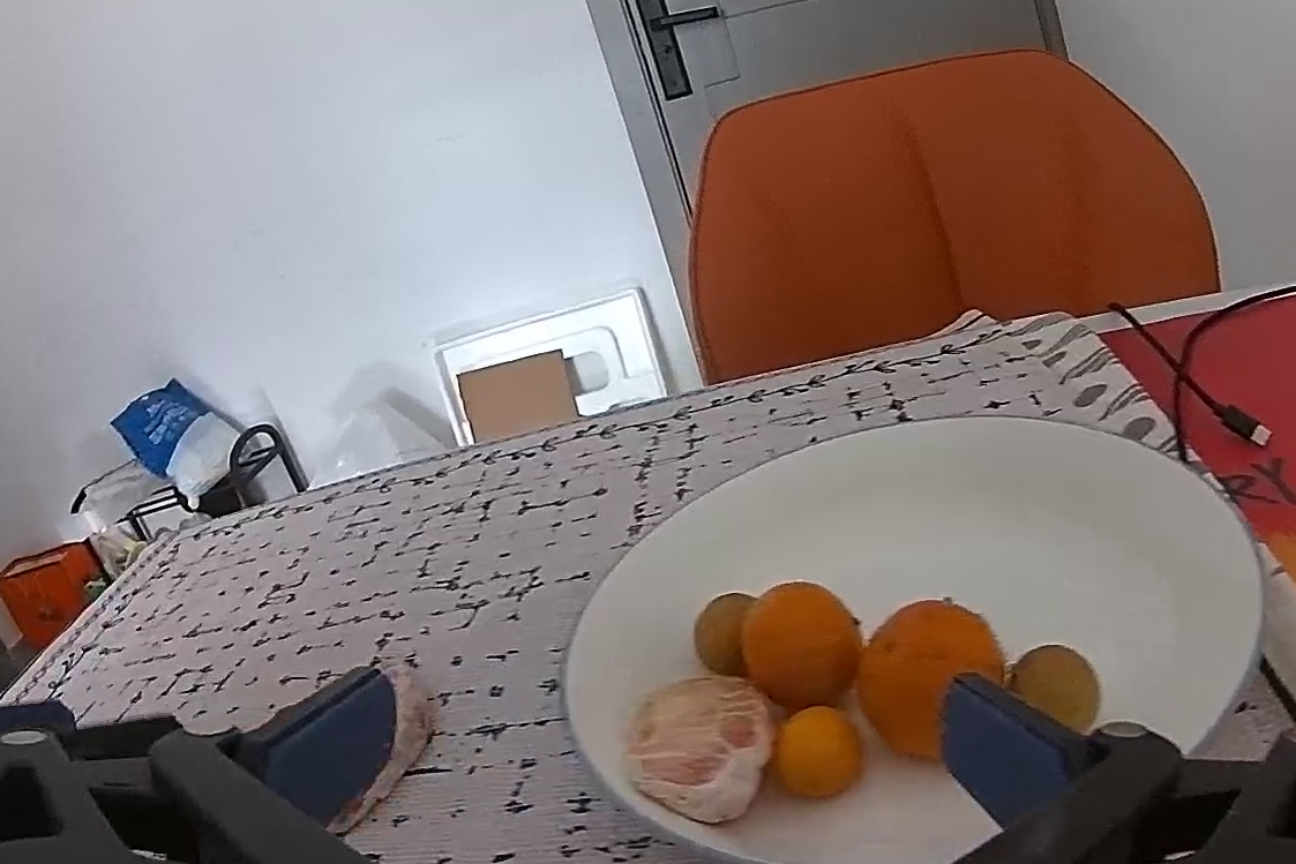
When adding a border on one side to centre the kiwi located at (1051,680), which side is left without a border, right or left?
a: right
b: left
b
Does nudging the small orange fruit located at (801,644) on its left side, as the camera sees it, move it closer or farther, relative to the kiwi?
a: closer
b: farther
a
